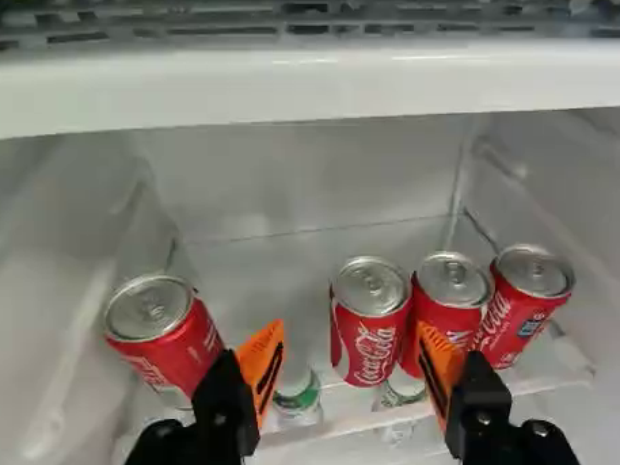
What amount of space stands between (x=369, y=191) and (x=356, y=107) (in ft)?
1.090

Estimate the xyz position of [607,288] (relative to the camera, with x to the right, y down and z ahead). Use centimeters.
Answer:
(23.6, 4.3, 22.7)

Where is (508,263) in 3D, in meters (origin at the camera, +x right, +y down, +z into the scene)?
(0.144, 0.022, 0.219)

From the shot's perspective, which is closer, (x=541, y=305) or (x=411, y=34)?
(x=411, y=34)

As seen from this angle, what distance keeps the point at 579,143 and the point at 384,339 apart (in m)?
0.228

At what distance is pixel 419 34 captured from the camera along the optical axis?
0.086m

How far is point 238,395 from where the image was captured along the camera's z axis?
0.400 feet

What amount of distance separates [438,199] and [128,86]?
414 millimetres

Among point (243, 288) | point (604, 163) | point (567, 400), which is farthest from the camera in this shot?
point (243, 288)

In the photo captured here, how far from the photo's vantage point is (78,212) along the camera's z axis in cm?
24.5

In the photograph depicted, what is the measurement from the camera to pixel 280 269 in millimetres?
453

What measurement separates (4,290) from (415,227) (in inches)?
16.10

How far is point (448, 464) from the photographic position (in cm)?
48.9

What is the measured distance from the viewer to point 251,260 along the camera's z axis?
446 mm

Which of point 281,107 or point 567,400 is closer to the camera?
point 281,107

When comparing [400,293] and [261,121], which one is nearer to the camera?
[261,121]

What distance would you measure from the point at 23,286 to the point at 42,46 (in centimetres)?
15.8

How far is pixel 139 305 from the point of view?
8.32 inches

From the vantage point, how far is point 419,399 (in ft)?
0.964

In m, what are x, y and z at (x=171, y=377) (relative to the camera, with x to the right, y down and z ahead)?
(-0.091, 0.096, 0.215)

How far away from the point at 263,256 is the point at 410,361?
0.253m

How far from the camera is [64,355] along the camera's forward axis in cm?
20.5

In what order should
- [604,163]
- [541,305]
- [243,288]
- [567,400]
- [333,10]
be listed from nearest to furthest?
[333,10], [541,305], [604,163], [567,400], [243,288]
